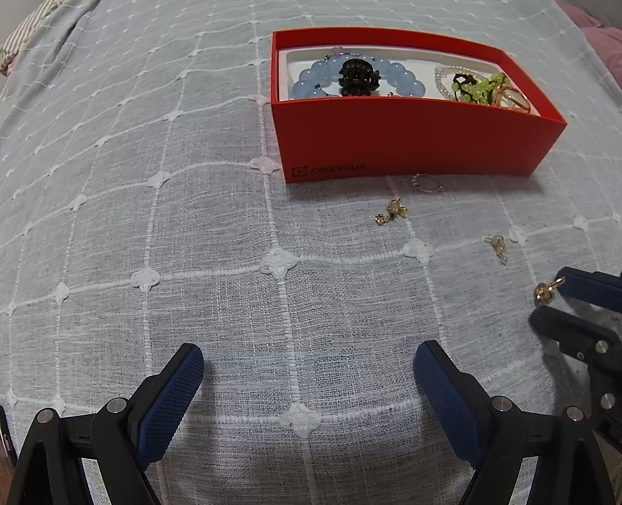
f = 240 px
- What's farther from the viewpoint: point (x=206, y=436) or point (x=430, y=68)?
- Looks like point (x=430, y=68).
- Quick one: depth of point (x=146, y=371)?
- 114 mm.
- Find the depth of point (x=402, y=320).
- That's 121 mm.
- Give me the range from the camera to point (x=105, y=458).
- I'd estimate 44 mm.
- In this image, is point (x=471, y=349) over 240 mm away from the camera? Return a boolean.
- false
